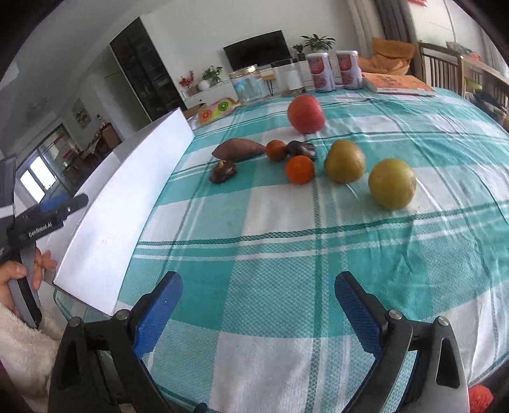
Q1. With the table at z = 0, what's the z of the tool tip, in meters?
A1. 0.038

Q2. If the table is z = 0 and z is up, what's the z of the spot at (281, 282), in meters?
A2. 0.000

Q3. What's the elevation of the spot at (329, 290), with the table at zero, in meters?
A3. 0.000

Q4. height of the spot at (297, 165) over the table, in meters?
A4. 0.022

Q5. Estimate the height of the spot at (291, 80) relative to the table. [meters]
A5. 0.051

